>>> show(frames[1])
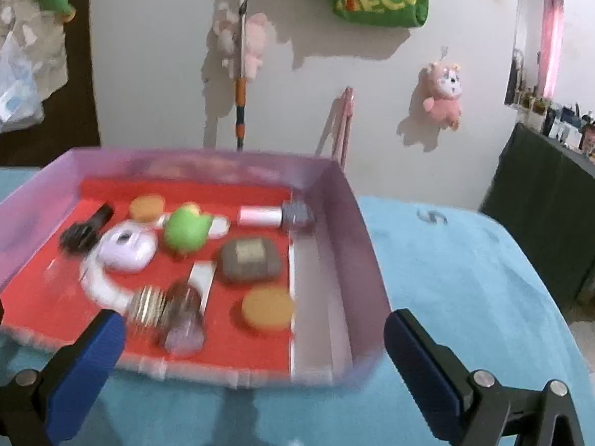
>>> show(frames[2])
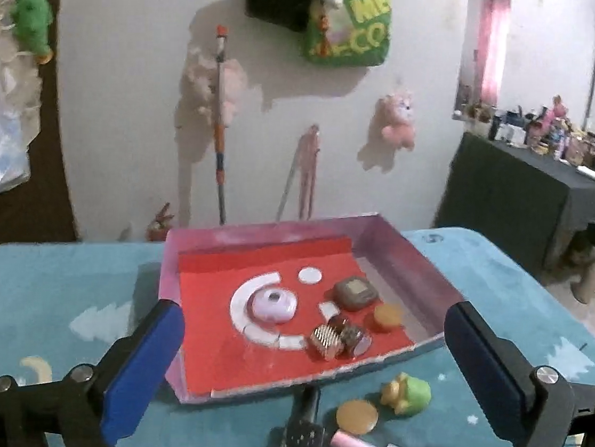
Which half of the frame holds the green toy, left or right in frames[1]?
left
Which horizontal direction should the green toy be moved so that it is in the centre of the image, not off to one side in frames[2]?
left
